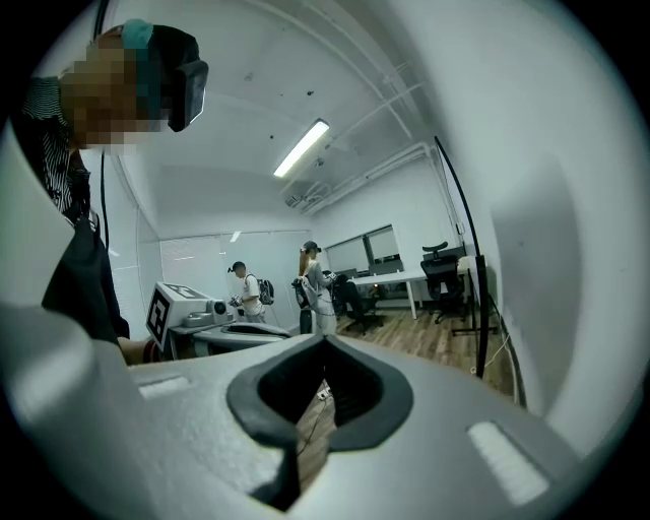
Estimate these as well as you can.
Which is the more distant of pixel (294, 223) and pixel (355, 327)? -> Pixel (294, 223).
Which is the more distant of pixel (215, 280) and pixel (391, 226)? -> Pixel (391, 226).
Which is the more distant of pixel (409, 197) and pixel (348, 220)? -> Pixel (348, 220).
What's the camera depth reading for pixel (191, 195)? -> 2.40 m.
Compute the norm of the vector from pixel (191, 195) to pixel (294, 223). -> 2.54 m.
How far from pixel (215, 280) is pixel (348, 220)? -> 3.24 m.
